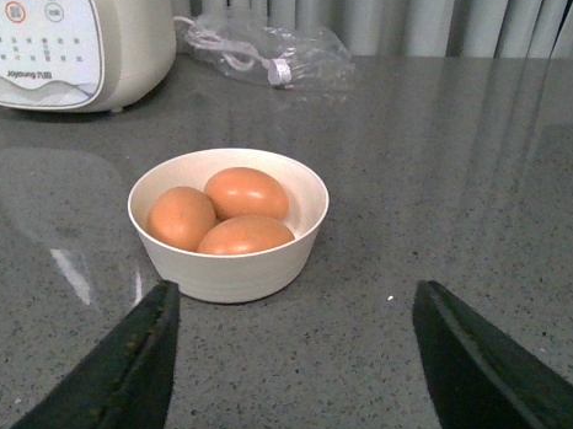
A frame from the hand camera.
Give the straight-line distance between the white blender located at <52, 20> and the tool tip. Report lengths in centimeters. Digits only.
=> 41.7
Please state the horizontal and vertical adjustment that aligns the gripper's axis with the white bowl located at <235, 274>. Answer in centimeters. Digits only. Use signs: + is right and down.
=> [-1.5, 9.7]
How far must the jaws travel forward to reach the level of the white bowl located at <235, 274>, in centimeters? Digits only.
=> 12.0
